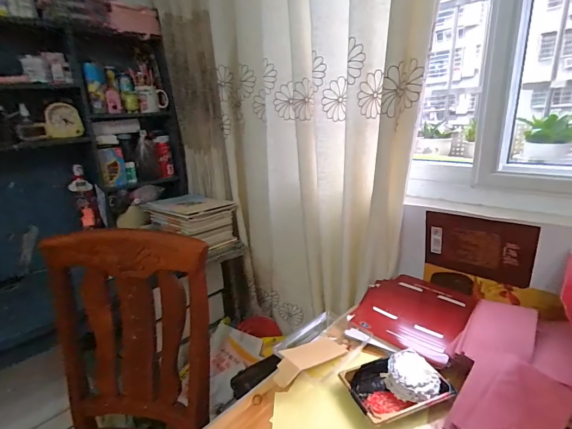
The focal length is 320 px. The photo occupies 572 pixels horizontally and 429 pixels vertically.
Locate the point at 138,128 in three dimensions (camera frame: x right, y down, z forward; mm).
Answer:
(-577, -336, 1262)

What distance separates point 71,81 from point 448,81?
1400mm

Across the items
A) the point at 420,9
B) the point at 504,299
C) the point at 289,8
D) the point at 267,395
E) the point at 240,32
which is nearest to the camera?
the point at 267,395

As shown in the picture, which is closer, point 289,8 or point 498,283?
point 498,283

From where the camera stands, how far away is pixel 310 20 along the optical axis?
2.750 feet

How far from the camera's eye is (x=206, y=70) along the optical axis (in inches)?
46.97

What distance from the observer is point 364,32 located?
74.3cm

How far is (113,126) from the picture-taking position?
1.183 metres

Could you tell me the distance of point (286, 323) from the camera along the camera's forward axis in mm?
1325

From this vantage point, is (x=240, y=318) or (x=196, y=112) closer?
(x=196, y=112)

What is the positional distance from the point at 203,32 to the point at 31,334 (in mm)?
1161

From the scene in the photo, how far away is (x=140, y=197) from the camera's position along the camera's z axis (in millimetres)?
1282

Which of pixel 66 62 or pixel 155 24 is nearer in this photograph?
pixel 66 62

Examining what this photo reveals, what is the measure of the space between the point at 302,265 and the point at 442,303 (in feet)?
1.491

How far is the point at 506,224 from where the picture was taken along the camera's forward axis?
0.724m

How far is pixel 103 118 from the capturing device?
113.9cm

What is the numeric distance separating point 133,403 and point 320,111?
922mm

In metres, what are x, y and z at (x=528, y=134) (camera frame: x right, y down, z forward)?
(0.786, -0.257, 1.044)

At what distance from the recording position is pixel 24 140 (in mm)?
1046

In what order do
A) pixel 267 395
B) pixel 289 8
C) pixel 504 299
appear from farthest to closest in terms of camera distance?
1. pixel 289 8
2. pixel 504 299
3. pixel 267 395

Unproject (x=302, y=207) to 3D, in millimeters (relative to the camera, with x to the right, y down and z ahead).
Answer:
(52, -23, 1019)

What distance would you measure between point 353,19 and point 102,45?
34.82 inches

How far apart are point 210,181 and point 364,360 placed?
952 millimetres
